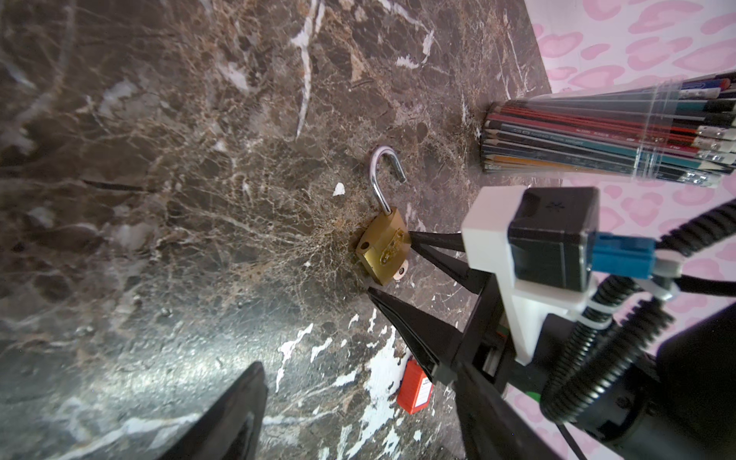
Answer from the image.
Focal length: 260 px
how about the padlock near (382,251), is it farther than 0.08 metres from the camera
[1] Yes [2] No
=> 1
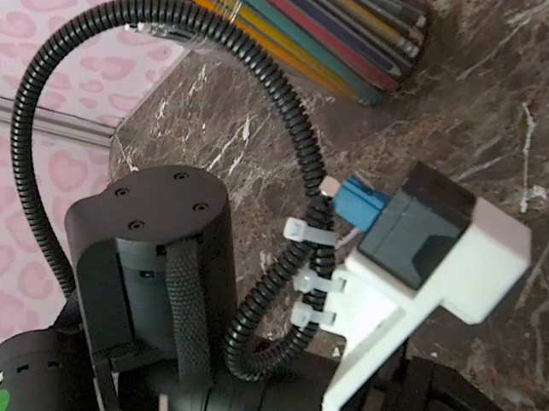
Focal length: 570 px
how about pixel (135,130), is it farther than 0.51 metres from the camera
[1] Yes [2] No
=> 1
